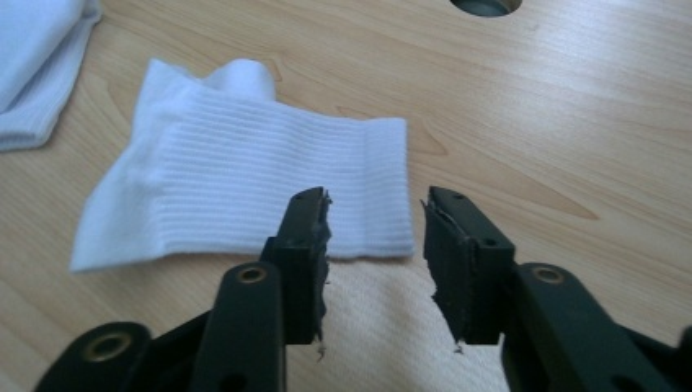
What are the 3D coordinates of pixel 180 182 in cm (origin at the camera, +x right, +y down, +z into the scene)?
(-6.7, -0.5, 14.3)

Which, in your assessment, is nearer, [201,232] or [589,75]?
[201,232]

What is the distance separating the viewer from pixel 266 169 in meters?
0.16

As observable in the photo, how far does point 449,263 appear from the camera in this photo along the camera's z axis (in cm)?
8.4

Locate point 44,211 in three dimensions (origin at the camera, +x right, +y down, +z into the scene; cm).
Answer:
(-14.0, 0.7, 16.3)

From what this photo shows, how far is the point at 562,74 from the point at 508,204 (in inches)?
3.77

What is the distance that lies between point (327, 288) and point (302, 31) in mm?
159

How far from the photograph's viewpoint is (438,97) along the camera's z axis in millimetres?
193

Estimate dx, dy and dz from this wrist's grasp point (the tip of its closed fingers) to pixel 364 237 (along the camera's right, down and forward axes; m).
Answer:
(-0.001, 0.011, 0.039)

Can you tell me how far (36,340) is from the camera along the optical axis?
0.450 feet

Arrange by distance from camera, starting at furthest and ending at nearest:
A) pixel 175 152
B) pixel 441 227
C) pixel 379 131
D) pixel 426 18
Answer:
1. pixel 426 18
2. pixel 379 131
3. pixel 175 152
4. pixel 441 227

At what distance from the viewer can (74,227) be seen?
15.9cm

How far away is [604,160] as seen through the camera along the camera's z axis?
173 mm

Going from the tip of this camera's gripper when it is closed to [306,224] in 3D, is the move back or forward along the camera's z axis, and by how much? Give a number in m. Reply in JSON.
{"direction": "back", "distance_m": 0.030}

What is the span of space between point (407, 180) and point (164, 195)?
0.10 m

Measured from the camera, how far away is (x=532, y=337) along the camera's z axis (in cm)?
6.1

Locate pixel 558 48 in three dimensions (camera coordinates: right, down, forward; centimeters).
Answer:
(12.7, -8.8, 21.0)

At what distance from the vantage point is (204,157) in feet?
0.49

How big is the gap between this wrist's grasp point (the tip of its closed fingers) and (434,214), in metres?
0.03

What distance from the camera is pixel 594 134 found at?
180mm

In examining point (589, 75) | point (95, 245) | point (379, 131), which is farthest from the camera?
point (589, 75)

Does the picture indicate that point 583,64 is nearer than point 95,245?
No

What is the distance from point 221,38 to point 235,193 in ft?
0.40

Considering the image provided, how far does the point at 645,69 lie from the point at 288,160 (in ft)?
0.69

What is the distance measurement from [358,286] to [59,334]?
11.9 centimetres

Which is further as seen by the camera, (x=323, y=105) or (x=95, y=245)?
(x=323, y=105)

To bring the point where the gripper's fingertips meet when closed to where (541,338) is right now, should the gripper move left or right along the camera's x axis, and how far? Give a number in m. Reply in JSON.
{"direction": "right", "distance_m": 0.023}
